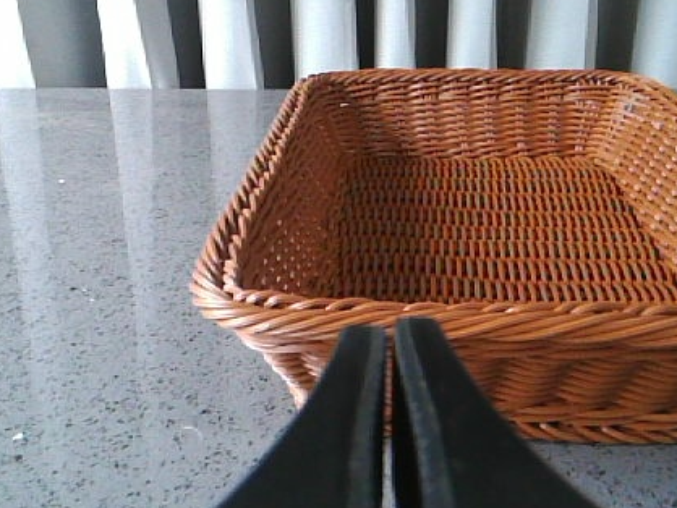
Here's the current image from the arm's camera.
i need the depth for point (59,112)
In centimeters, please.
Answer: Somewhere near 70.4 cm.
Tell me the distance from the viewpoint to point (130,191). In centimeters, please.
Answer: About 53.7 cm from the camera.
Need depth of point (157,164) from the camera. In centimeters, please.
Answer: Roughly 58.3 cm.
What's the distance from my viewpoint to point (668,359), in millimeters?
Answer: Depth: 260 mm.
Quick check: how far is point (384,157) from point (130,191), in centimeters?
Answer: Straight line: 17.1 cm.
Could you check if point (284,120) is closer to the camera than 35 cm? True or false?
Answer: false
